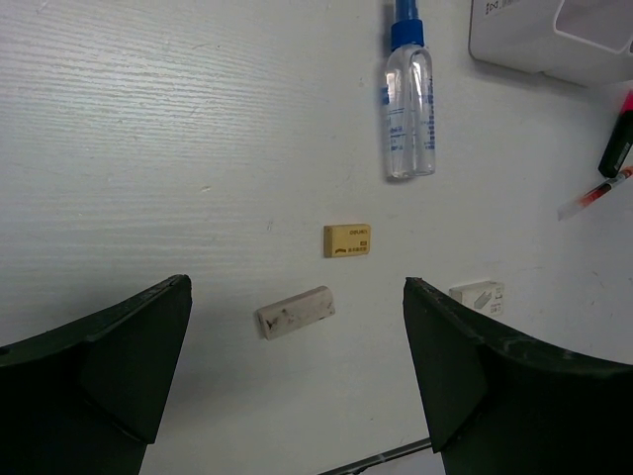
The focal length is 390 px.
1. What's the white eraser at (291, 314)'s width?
My estimate is 2 centimeters.
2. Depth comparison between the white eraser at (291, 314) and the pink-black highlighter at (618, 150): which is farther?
The pink-black highlighter, by depth.
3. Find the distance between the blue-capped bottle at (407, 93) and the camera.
Maybe 27 centimeters.
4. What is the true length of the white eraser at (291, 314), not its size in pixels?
6 centimeters or so.
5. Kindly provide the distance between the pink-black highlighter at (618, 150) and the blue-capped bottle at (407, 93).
About 31 centimeters apart.
